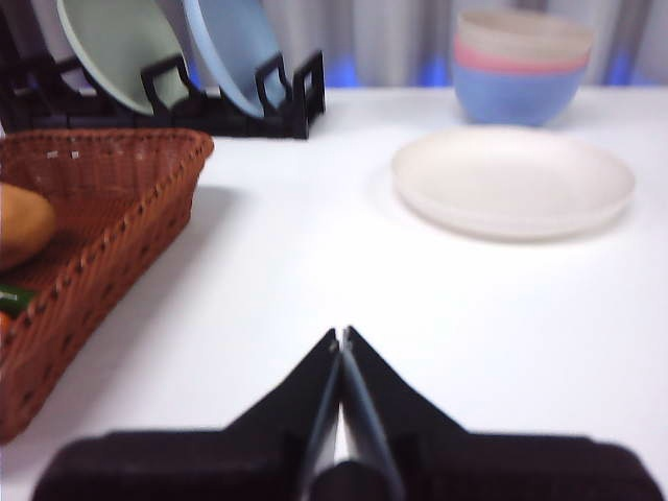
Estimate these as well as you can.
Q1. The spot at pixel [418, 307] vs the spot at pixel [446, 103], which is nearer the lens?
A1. spot at pixel [418, 307]

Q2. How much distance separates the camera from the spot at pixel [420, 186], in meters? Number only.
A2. 0.434

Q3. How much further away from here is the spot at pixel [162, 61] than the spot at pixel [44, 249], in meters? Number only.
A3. 0.252

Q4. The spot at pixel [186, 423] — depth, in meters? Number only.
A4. 0.236

